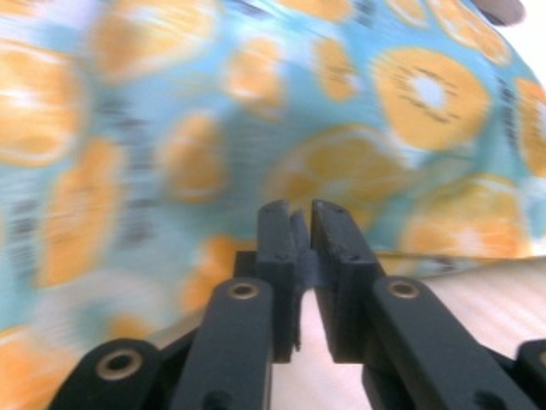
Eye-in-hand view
Determine whether the fabric @ (161, 128) is located at a distance greater than 3 inches from the camera. Answer: Yep.
Say the depth of the point at (371, 294). [inches] Answer: 2.6
Measure the point at (497, 212) to the fabric @ (161, 128), straight line. [inches] Answer: 5.5
From the point at (52, 236), how far is the point at (111, 255)? [inches] Answer: 0.8
So how far away from us is the point at (270, 64) in this picture? [inches] Answer: 5.0
